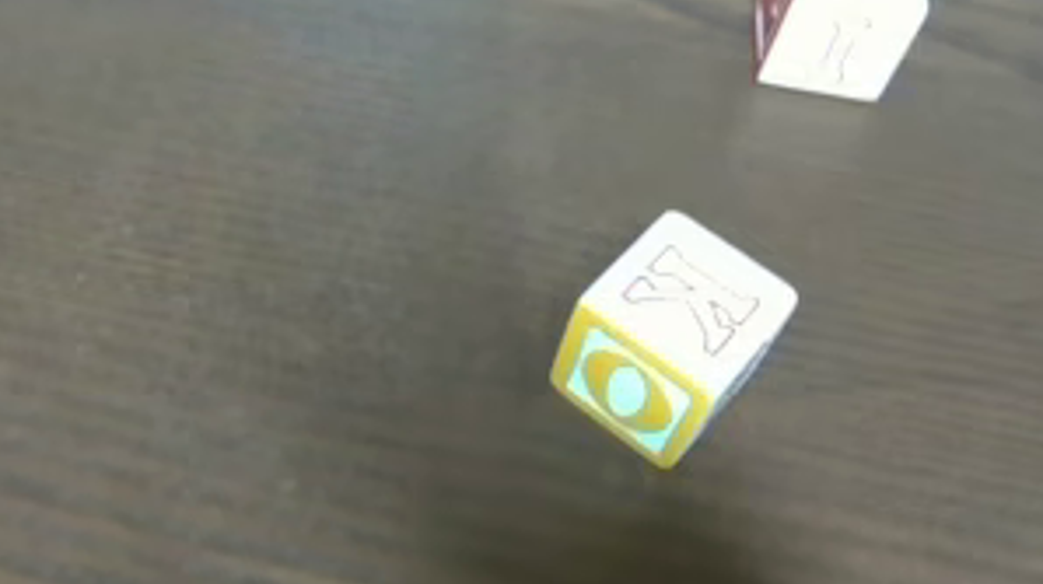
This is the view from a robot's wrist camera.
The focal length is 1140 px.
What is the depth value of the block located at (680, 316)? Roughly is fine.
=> 20 centimetres.
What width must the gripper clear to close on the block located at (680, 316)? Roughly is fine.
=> 3 centimetres.
